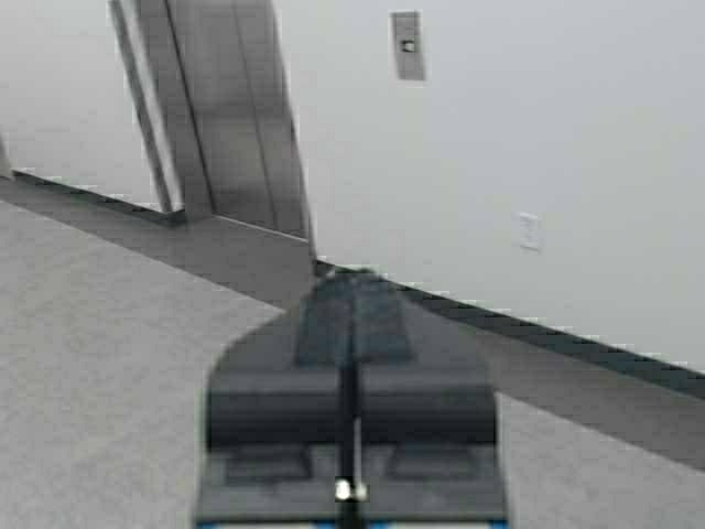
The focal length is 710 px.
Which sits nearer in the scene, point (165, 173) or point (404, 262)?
point (404, 262)

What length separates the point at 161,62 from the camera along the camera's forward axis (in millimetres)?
3185

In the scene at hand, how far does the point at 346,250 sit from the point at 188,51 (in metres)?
1.276

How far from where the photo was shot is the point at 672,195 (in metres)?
1.685

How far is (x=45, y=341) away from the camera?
2471 mm

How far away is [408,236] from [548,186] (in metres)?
0.574

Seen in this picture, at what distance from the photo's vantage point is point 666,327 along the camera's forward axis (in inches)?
71.67

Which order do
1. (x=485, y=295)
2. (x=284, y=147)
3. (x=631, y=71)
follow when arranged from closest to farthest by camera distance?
(x=631, y=71)
(x=485, y=295)
(x=284, y=147)

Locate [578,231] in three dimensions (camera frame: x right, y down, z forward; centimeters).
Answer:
(51.7, -3.7, 189.4)

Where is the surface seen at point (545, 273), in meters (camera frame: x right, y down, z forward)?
(0.457, 0.079, 2.018)

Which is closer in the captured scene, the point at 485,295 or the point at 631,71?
the point at 631,71

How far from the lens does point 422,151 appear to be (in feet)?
7.096

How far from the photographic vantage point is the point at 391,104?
218.0 centimetres

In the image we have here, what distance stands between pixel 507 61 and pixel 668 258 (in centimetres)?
64.3

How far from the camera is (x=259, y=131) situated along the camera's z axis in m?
3.033

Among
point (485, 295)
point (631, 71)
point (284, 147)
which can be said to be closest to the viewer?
point (631, 71)

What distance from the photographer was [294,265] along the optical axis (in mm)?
2868

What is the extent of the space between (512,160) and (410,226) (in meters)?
0.479

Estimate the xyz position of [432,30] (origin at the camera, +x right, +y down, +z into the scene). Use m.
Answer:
(0.135, -0.597, 1.979)

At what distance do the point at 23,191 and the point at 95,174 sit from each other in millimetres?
778

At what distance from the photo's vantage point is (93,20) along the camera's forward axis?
3.202 m

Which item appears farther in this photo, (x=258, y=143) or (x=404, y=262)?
(x=258, y=143)

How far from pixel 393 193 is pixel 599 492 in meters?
1.127
